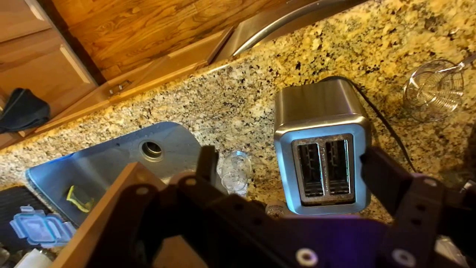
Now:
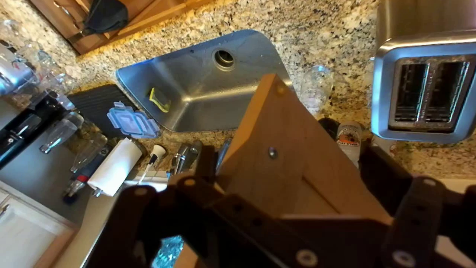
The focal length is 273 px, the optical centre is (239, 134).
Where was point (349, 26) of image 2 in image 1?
[255, 115]
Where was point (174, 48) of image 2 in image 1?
[93, 143]
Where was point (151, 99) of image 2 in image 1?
[68, 198]
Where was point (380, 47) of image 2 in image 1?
[276, 132]
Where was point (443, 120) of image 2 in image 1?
[345, 191]
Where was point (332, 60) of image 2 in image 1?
[248, 145]
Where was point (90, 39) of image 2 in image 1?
[1, 138]
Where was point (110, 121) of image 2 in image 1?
[14, 230]
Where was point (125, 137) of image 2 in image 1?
[34, 249]
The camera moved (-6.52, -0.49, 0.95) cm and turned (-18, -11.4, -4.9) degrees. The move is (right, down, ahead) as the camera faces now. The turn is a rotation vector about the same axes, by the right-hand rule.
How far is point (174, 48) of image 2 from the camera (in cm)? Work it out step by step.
Same point in image 1: (93, 143)
Lens distortion: small
With the camera's turn undone = (93, 143) rotated by (18, 11.4, 4.9) degrees = (156, 48)
Shift in x = 156 - 174 = -18 px
Pixels from centre = 156 - 239 = -83 px
Depth = (focal length * move right - pixels from centre * move ahead) / shift = (273 * (-6.52) - (-83) * 0.95) / (-18) = (-1779.96 - (-78.85)) / (-18) = -1701.11 / (-18) = 94.5 cm
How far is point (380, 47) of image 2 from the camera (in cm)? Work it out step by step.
Same point in image 1: (276, 132)
Lens distortion: small
With the camera's turn undone = (276, 132) rotated by (18, 11.4, 4.9) degrees = (342, 47)
Shift in x = 342 - 380 = -38 px
Pixels from centre = 342 - 239 = 103 px
Depth = (focal length * move right - pixels from centre * move ahead) / shift = (273 * (-6.52) - 103 * 0.95) / (-38) = (-1779.96 - 97.85) / (-38) = -1877.81 / (-38) = 49.4 cm
